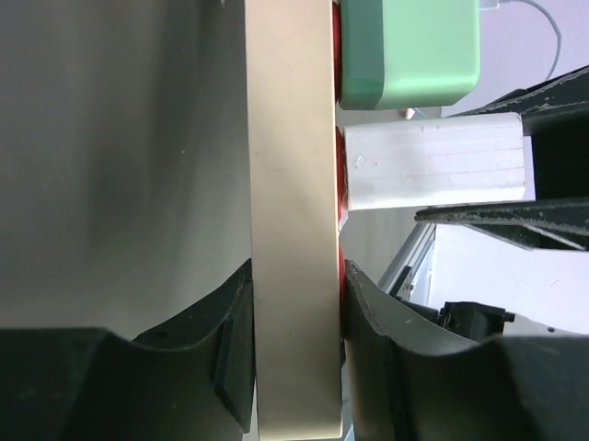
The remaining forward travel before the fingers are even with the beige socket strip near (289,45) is 0.031 metres.
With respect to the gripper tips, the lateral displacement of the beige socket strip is 0.004 metres to the left.
